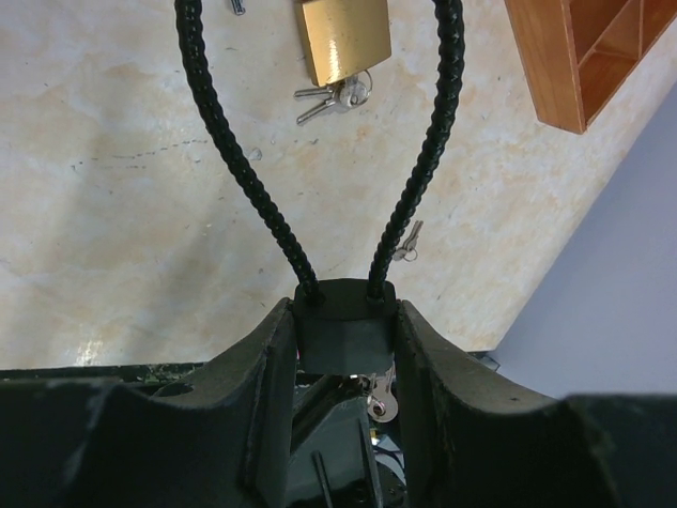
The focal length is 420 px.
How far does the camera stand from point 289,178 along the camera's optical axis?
0.925 ft

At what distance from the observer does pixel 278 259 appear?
31.5 centimetres

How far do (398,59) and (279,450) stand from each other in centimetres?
26.5

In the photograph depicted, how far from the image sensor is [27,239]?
0.207 meters

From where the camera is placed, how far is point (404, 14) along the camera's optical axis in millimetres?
269

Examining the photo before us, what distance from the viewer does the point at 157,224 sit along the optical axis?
0.800 feet

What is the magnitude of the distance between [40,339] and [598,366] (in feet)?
2.397

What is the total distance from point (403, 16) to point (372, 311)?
0.734 ft

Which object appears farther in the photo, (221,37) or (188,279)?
(188,279)

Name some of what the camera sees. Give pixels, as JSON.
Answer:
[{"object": "cable lock", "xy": [340, 341]}]

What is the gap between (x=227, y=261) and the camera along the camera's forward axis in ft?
0.942

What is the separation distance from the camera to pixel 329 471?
0.185 m

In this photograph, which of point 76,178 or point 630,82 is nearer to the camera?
point 76,178

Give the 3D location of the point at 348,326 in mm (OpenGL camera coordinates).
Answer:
(3, -23, -130)

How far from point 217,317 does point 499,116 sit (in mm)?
307

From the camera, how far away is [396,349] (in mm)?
126

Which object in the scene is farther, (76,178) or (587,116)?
(587,116)

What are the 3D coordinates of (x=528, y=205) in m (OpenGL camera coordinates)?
(0.239, 0.060, -0.518)
